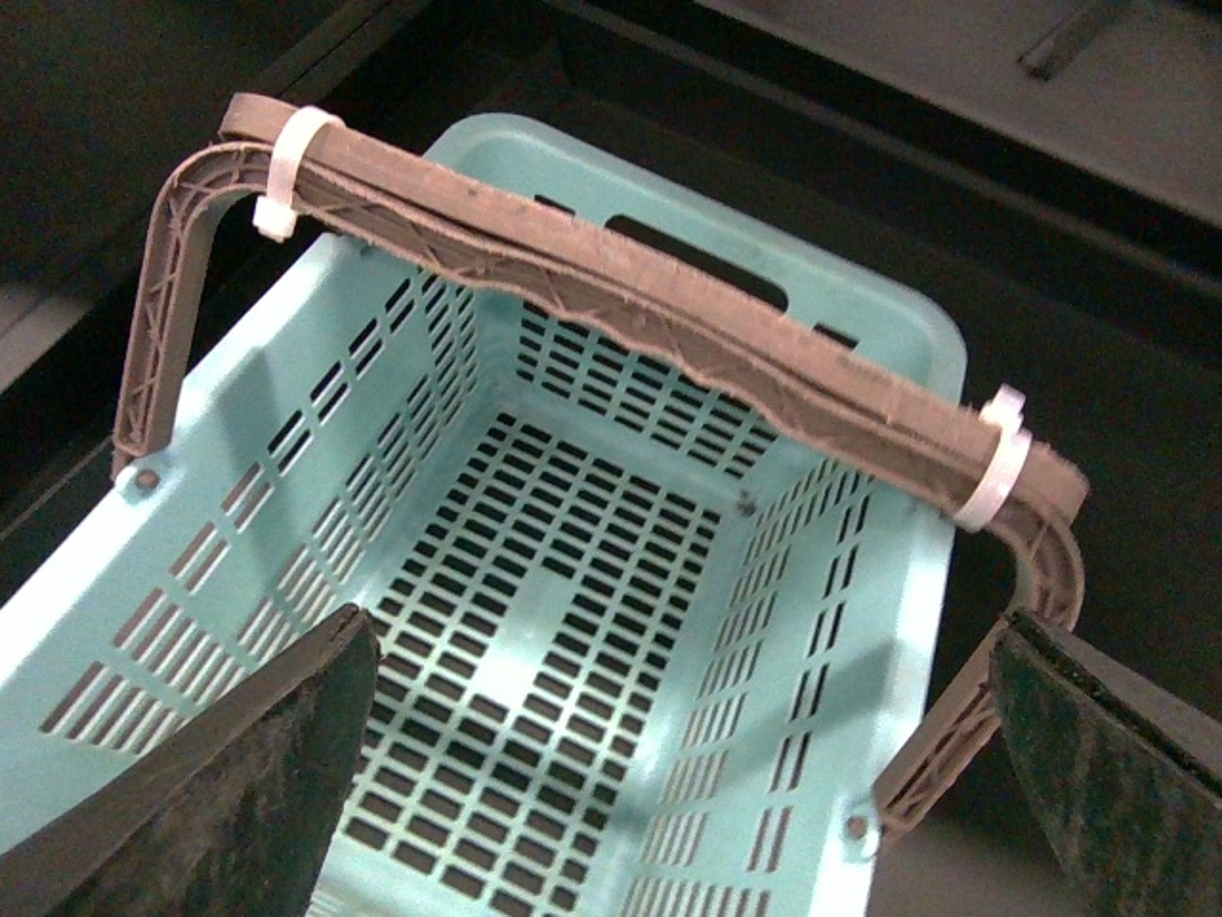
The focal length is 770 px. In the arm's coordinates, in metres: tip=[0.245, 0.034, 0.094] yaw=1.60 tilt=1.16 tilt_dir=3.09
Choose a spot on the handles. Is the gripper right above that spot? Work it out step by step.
Handles: pixel (632, 318)
Spot straight below the gripper: (481, 911)
Error right in the image ~ 0.007 m
Error up in the image ~ 0.115 m
Image right, in the arm's axes = (cos(yaw), sin(yaw)) = (cos(1.60), sin(1.60)) = (-0.029, 1.000)
Image up, in the arm's axes = (-sin(yaw), cos(yaw)) = (-1.000, -0.029)
Move = error right * image right + error up * image up = 0.007 * (-0.029, 1.000) + 0.115 * (-1.000, -0.029) = (-0.115, 0.004) m
Goal = tip + move = (0.245, 0.034) + (-0.115, 0.004) = (0.130, 0.038) m
Length of the move = sqrt((-0.115)**2 + 0.004**2) = 0.115 m
Lined up (within 0.02 m)? 0.115 >= 0.02, so no
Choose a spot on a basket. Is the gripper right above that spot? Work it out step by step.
Basket: pixel (842, 575)
Spot straight below the gripper: (481, 911)
Error right in the image ~ 0.140 m
Error up in the image ~ 0.123 m
Image right, in the arm's axes = (cos(yaw), sin(yaw)) = (cos(1.60), sin(1.60)) = (-0.029, 1.000)
Image up, in the arm's axes = (-sin(yaw), cos(yaw)) = (-1.000, -0.029)
Move = error right * image right + error up * image up = 0.140 * (-0.029, 1.000) + 0.123 * (-1.000, -0.029) = (-0.127, 0.136) m
Goal = tip + move = (0.245, 0.034) + (-0.127, 0.136) = (0.118, 0.170) m
Length of the move = sqrt((-0.127)**2 + 0.136**2) = 0.186 m
Lined up (within 0.02 m)? 0.186 >= 0.02, so no
